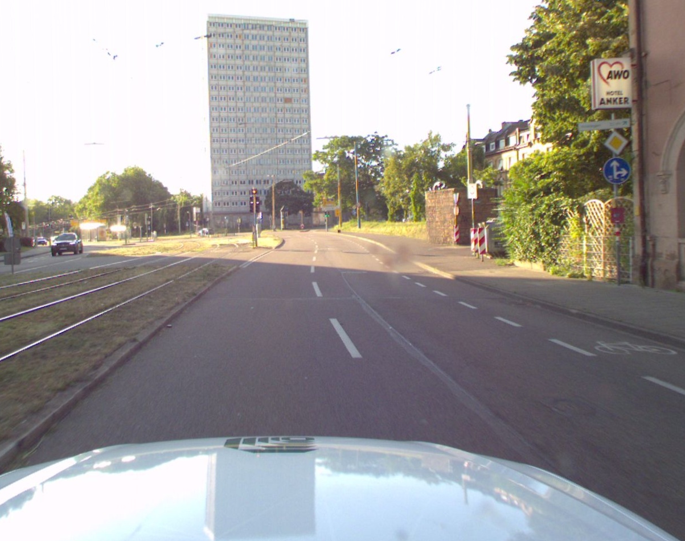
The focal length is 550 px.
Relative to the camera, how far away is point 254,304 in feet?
37.6

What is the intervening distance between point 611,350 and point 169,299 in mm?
7801

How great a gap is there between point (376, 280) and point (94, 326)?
1020 cm

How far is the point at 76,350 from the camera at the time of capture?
6305 mm

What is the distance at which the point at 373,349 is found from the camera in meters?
7.35

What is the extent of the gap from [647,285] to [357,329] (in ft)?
24.8

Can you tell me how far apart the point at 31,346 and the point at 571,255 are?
14278 mm

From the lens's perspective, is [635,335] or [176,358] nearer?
[176,358]

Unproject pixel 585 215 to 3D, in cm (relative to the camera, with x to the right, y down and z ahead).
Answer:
(637, -154, 1602)

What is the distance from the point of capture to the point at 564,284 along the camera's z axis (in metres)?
14.5

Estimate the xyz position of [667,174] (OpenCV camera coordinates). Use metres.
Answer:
(6.54, -2.00, 12.43)

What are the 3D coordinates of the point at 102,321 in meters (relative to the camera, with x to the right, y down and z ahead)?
(-3.77, 0.79, 8.23)

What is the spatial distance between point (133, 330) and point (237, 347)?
168 cm

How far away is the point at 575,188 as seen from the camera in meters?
20.0

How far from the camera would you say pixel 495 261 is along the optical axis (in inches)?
851

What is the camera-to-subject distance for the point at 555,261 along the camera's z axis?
17.3m

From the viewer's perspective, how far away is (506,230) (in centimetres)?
2006

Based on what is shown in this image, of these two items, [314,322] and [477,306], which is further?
[477,306]

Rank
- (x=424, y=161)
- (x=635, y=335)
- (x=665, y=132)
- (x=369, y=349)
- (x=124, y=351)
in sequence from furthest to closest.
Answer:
(x=424, y=161), (x=665, y=132), (x=635, y=335), (x=369, y=349), (x=124, y=351)

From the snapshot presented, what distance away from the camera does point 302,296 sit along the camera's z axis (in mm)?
12985

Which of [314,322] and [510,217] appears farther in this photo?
[510,217]

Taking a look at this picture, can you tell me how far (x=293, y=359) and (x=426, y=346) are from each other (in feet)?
6.21

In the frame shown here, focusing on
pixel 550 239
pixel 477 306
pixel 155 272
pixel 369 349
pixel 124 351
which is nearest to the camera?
pixel 124 351
